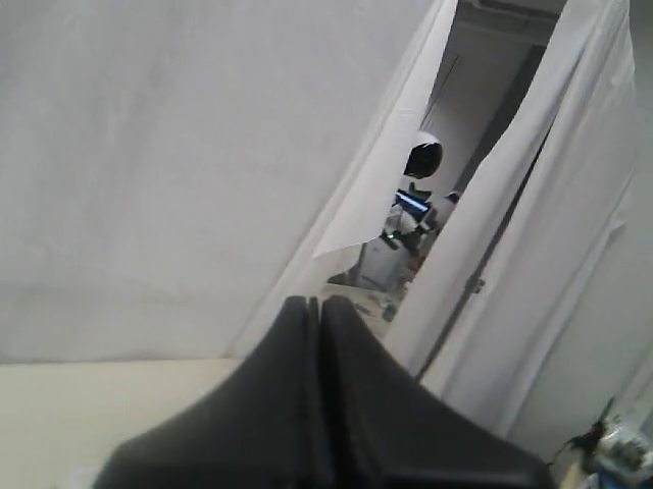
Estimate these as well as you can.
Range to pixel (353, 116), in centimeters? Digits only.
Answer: 99.8
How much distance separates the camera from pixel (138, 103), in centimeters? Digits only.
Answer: 68.9
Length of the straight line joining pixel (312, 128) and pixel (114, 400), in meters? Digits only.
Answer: 0.562
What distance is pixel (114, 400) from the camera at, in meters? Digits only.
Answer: 0.771
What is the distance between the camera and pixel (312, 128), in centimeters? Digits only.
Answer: 93.7
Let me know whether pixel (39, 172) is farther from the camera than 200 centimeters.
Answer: no
